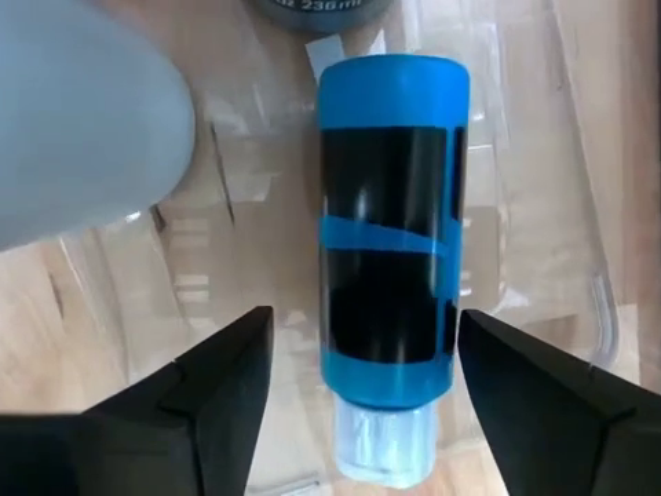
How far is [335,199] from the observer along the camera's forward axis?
0.094 meters

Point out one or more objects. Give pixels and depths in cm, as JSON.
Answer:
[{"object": "blue bottle", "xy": [390, 248], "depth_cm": 9.0}]

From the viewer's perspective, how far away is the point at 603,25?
0.123 metres

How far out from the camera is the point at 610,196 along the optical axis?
13.2 cm

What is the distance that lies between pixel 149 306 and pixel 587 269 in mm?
132

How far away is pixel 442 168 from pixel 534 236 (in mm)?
59

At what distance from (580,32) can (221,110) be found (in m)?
0.101

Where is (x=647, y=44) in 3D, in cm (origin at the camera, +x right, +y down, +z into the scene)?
(8.8, -5.6, 12.4)

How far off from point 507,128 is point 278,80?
0.214 ft

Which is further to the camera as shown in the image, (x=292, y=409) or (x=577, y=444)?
(x=292, y=409)

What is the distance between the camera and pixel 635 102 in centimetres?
12.7

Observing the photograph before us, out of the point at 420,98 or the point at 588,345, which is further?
the point at 588,345

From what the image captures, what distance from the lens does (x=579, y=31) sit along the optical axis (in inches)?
4.83

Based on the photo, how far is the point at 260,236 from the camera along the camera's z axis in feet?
0.423

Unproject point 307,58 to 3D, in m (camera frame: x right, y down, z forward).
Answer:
(-0.006, -0.051, 0.121)

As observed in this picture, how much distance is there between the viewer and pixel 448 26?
12.1 cm

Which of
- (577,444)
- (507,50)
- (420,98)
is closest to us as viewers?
(577,444)

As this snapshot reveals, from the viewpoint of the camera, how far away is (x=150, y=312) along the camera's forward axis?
5.19 inches
